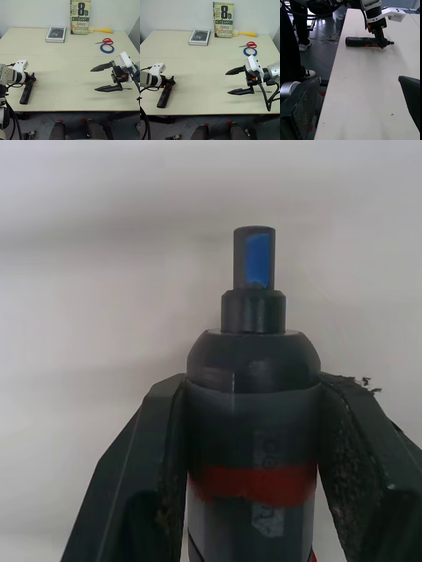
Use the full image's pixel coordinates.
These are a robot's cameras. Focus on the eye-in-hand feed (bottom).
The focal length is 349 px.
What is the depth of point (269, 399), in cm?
7.7
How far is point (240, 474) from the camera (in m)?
0.079
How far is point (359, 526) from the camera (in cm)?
6.5
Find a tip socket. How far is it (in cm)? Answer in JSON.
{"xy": [253, 263], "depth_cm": 8.2}
